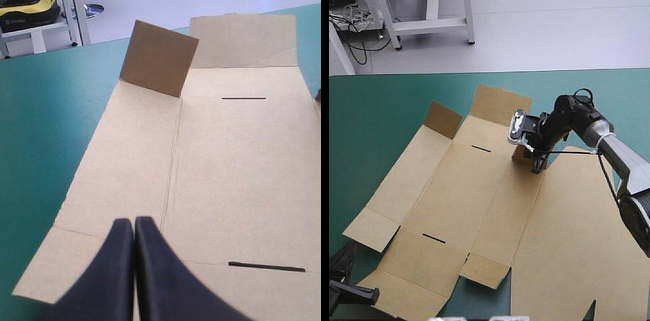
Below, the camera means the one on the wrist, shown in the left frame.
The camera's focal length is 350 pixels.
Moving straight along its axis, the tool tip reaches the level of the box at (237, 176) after 0.207m.
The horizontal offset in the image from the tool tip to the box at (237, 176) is 0.106m right.
